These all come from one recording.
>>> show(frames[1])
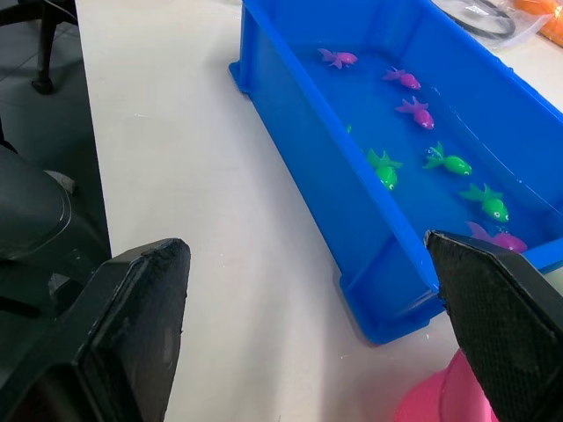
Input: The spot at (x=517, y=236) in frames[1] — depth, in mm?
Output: About 277 millimetres
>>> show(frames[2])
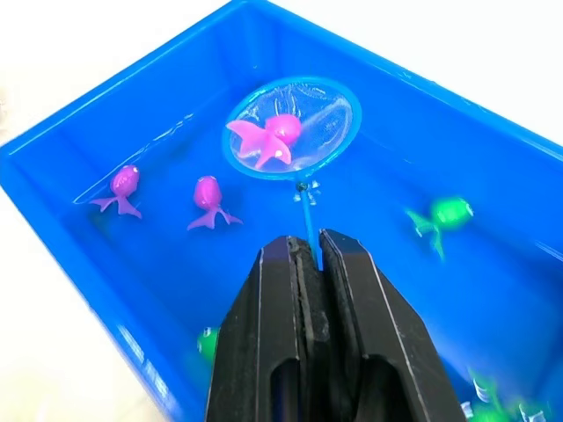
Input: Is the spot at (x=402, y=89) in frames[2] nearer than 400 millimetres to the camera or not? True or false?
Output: True
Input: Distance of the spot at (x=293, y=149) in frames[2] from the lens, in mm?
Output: About 167 millimetres
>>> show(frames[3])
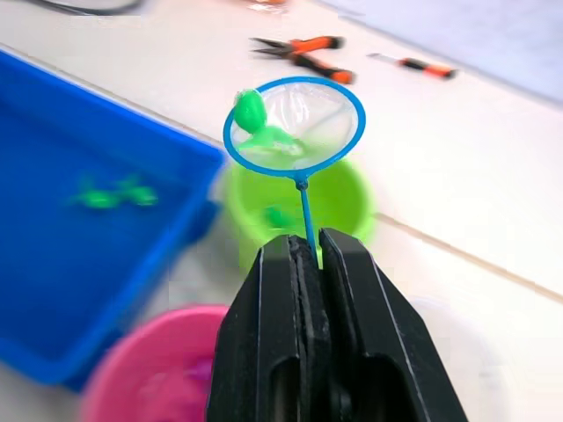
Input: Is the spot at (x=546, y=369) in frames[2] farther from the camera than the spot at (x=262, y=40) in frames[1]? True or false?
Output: False
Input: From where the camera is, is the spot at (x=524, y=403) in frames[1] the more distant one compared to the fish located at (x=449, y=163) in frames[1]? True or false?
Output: False
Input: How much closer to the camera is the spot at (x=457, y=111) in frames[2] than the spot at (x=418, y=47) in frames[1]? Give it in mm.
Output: 184 millimetres
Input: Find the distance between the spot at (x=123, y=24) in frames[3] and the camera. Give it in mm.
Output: About 449 millimetres
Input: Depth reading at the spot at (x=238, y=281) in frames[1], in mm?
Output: About 215 millimetres
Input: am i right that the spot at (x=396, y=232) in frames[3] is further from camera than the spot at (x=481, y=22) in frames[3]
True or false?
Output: False
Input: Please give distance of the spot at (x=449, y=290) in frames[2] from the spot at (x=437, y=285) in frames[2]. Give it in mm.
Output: About 7 millimetres
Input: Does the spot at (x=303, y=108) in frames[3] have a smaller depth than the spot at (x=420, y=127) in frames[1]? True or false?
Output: True
